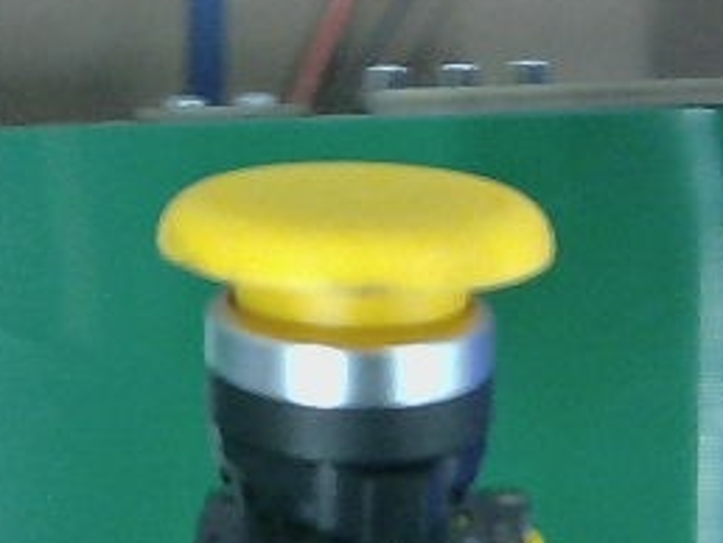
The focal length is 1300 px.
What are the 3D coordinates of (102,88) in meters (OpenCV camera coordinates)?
(-0.070, -0.050, 0.345)

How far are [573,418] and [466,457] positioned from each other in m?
0.15

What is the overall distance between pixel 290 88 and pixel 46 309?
10.5cm

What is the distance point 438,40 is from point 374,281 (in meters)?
0.23

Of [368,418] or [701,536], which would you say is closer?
[368,418]

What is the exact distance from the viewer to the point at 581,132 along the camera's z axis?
0.28m

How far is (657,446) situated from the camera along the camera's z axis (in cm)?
29.2

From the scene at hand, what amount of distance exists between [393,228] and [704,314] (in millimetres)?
165

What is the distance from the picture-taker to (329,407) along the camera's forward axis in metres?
0.14

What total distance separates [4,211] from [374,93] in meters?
0.09

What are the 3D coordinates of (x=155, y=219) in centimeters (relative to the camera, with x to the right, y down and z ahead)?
(-4.5, -1.1, 28.0)

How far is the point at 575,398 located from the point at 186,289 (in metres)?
0.09

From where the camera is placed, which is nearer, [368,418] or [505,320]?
[368,418]

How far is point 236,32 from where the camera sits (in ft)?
1.14

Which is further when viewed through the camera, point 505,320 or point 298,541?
point 505,320

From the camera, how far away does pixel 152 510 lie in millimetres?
288

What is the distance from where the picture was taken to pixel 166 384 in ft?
0.94

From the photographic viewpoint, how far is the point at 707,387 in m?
0.29

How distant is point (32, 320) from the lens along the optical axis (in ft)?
0.92

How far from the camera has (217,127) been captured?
0.28 metres

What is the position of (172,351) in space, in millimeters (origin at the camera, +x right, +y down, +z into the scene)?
(-42, 18, 285)
